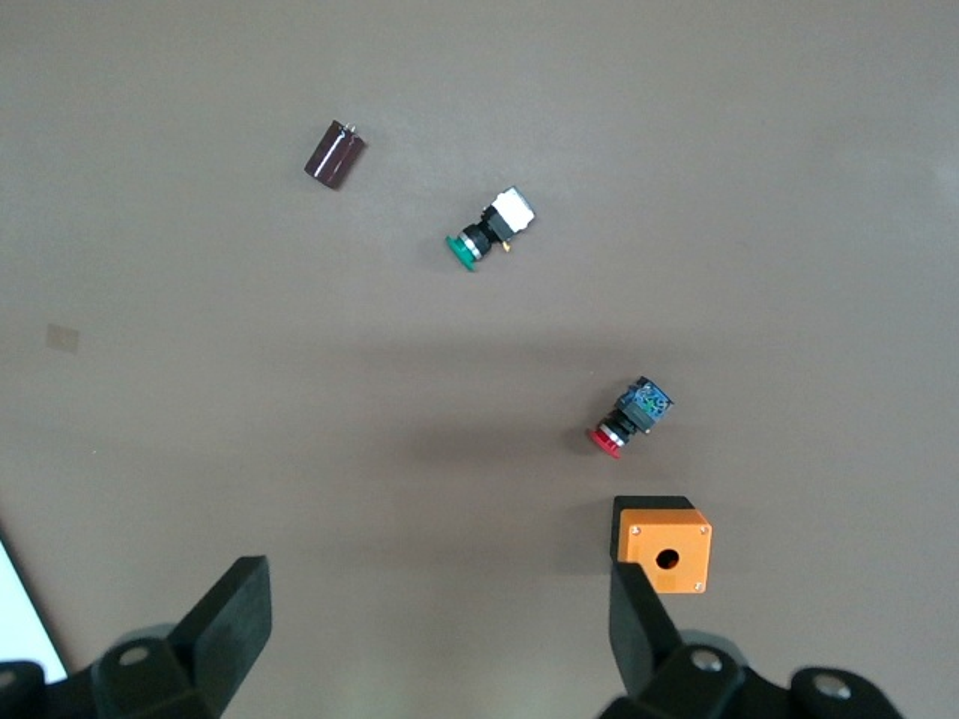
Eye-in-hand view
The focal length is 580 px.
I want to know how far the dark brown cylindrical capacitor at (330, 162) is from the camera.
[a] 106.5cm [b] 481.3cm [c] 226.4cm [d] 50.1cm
[d]
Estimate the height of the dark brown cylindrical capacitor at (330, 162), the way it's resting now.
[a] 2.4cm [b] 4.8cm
[a]
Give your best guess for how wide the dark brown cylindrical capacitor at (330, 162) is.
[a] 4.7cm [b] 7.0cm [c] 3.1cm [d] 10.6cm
[c]
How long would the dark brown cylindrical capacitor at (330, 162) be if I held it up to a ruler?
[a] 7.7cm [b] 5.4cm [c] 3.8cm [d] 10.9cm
[b]
